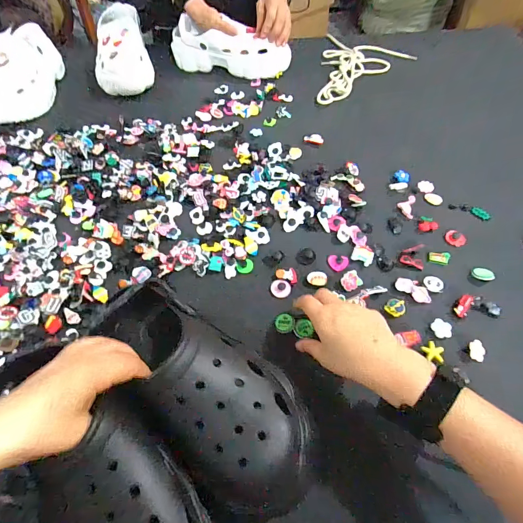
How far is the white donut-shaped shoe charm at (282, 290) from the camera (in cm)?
45.7
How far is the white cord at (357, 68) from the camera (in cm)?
74.0
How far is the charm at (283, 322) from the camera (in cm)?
42.7
